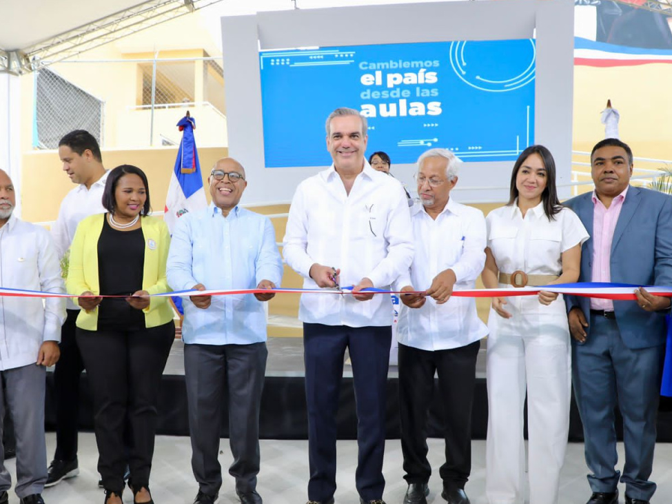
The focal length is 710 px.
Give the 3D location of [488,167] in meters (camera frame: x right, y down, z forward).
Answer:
(1.24, -0.69, 5.79)

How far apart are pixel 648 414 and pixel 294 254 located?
167 cm

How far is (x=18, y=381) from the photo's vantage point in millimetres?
3122

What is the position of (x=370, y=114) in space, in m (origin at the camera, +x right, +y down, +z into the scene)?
(0.28, -1.13, 5.81)

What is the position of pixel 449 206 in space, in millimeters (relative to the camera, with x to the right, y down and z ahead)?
(504, -203, 3162)

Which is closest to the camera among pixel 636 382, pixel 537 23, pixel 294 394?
pixel 636 382

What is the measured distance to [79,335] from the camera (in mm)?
3098

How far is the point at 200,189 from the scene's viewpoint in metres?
5.77

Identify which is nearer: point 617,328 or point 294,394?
point 617,328

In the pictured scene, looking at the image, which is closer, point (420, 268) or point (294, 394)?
point (420, 268)

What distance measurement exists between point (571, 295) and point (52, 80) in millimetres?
8570

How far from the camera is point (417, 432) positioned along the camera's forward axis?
10.5 feet

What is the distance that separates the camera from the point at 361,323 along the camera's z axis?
300 cm

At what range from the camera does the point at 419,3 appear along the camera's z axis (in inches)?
221

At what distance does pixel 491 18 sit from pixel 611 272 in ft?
10.5

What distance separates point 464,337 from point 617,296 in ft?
2.13

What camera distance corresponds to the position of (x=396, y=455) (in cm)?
397

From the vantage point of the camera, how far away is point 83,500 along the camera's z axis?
3.36 meters

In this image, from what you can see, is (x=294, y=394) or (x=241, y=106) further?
(x=241, y=106)

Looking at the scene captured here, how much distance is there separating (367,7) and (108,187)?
10.6 ft

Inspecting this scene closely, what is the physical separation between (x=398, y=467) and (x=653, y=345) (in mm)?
1470

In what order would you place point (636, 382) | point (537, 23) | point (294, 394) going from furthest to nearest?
1. point (537, 23)
2. point (294, 394)
3. point (636, 382)

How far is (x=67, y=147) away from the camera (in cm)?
369
